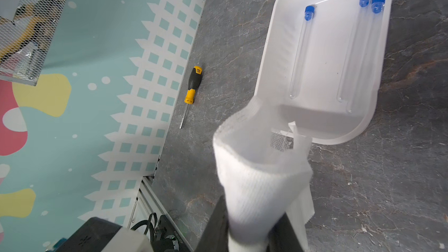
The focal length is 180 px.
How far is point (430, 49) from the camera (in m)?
0.213
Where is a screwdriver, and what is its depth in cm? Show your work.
Position in the image: (196, 75)
Edges: (179, 128), (199, 66)
Size in pixels = √((199 - 179)² + (128 - 66)²) = 65 px
True size ≈ 19.0 cm
Depth = focal length × true size / size in pixels = 180 × 19.0 / 65 = 52.6 cm
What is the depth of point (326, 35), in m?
0.302
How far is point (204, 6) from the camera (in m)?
0.644
